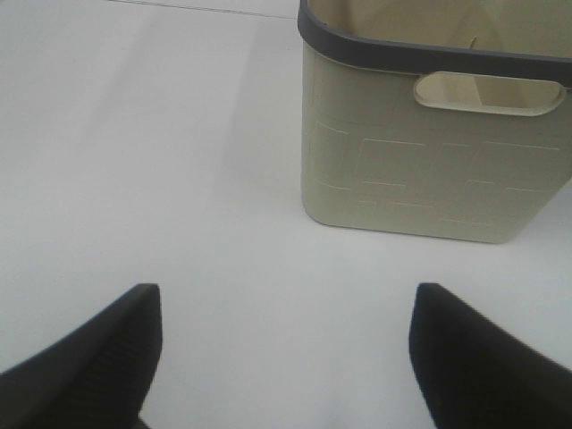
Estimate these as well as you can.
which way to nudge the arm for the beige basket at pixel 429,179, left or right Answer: Right
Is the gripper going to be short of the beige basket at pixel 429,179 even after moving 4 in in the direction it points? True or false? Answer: True
